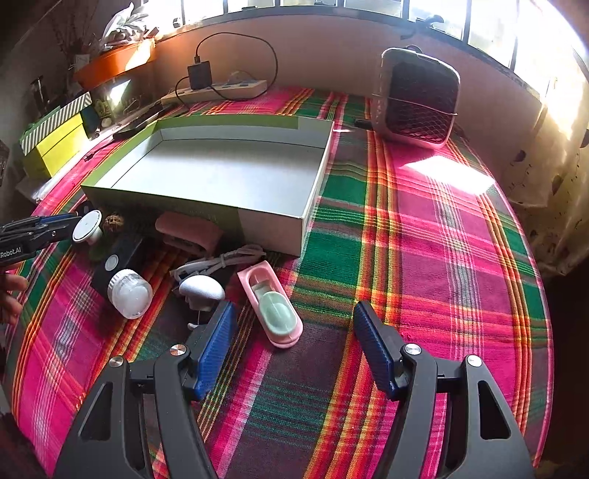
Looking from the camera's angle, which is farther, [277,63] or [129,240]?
[277,63]

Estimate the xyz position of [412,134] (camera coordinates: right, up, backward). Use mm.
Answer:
(153, 145, -235)

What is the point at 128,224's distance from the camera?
0.137m

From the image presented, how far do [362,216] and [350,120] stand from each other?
22.0cm

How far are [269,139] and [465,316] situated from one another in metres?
0.253

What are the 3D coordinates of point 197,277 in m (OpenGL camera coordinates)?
(-0.051, -0.016, -0.113)

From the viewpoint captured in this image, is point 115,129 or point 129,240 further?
point 115,129

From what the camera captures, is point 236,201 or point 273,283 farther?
point 236,201

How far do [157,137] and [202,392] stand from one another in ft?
1.049

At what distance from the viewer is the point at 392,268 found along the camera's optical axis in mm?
142

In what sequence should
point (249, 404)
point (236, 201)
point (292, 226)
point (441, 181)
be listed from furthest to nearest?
point (441, 181)
point (236, 201)
point (292, 226)
point (249, 404)

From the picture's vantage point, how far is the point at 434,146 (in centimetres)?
24.3

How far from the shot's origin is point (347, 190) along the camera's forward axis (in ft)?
0.628

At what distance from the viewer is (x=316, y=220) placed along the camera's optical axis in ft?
0.550

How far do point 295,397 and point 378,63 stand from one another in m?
0.340

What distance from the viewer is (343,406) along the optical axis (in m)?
0.092

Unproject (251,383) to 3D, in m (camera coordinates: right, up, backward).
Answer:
(-0.021, -0.070, -0.100)

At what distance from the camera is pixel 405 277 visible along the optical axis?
138 millimetres

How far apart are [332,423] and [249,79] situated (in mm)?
597

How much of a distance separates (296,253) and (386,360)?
0.294 feet

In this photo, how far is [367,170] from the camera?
212 mm

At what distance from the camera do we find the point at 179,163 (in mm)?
219

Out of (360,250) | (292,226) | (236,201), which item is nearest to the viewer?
(292,226)
